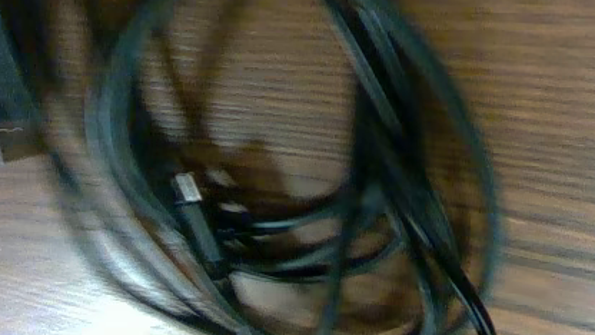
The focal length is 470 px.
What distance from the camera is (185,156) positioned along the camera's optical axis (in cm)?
13.3

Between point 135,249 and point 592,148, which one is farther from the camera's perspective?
point 135,249

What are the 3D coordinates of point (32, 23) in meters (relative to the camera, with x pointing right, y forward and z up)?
(-0.077, 0.149, 0.042)

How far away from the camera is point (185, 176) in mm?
129

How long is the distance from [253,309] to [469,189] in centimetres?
6.9

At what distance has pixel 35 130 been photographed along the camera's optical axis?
6.14 inches

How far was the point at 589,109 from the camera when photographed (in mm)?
89

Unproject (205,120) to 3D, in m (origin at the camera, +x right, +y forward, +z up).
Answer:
(-0.024, 0.128, 0.012)

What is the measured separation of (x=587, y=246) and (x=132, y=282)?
0.129 meters

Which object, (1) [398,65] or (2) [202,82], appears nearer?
(1) [398,65]

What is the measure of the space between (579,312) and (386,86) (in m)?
0.066

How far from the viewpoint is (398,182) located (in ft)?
0.335

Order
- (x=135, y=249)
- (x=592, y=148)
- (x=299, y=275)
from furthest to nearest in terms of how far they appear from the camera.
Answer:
(x=135, y=249) → (x=299, y=275) → (x=592, y=148)

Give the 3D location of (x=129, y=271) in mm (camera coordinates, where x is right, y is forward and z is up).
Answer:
(-52, 150, -32)

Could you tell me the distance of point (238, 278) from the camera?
132mm

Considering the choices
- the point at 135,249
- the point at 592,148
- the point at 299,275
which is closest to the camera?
the point at 592,148

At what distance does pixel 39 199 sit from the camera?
0.161 metres

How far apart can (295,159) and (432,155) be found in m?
0.035

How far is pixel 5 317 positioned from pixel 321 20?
159 millimetres

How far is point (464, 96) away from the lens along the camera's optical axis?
0.325 feet

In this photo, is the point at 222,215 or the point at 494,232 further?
the point at 222,215

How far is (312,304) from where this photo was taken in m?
0.123

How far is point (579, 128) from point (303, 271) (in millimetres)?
74
